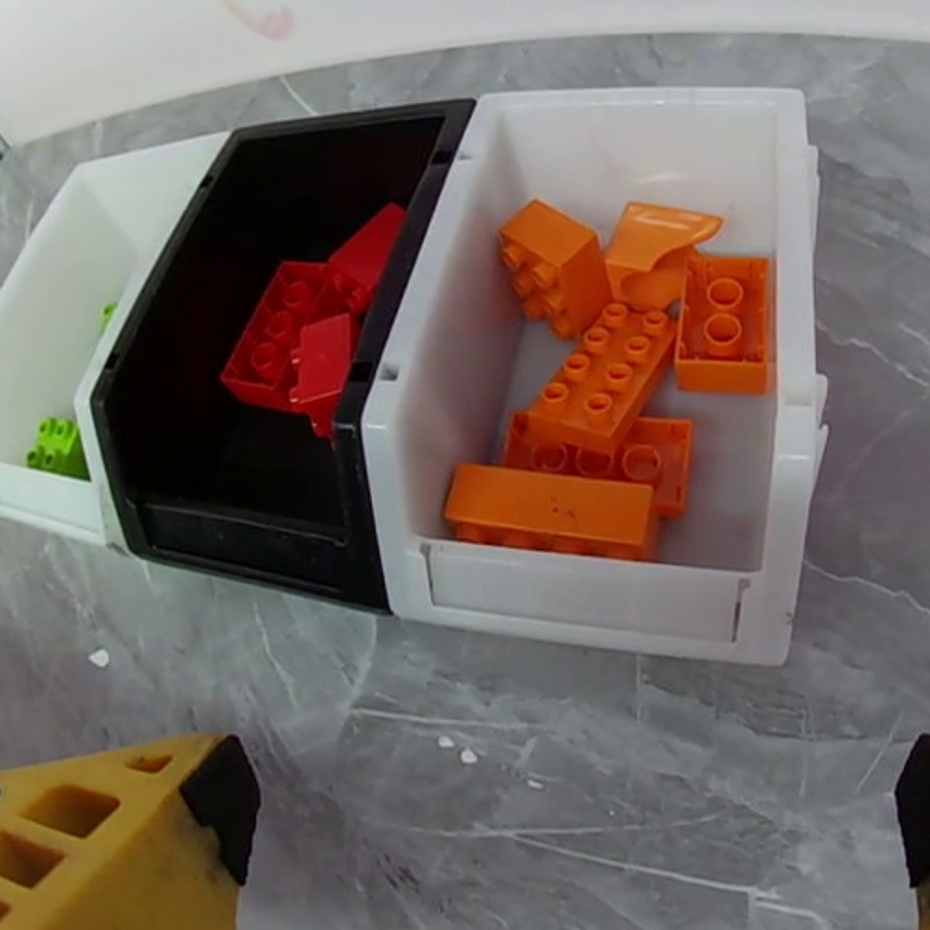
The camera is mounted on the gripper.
Quick one, camera's view: which side of the lime green lego at <56, 450> is farther from the gripper, left or right?
[1] right
[2] left
[2] left
To crop this photo so the lime green lego at <56, 450> stays in but the red lego at <328, 341> is cut off, which side should I trim from, left or right?
[1] right
[2] left
[1] right
Going to the red lego at <328, 341> and then back again, does the gripper move rightward first, in the camera's view?
[1] yes
[2] no
[2] no
